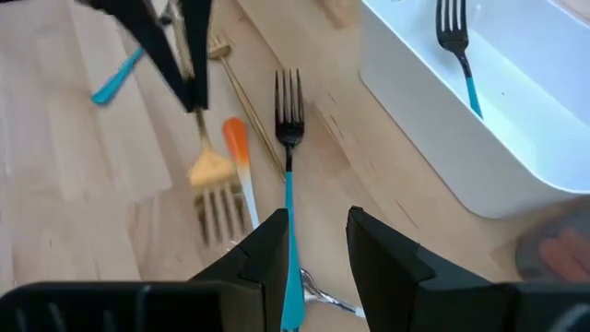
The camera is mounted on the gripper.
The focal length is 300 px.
What distance is the blue-handled fork at (x=288, y=138) from the camera at?

25.9 cm

Is the blue-handled fork at (x=288, y=138) leftward or rightward of the gripper?

left

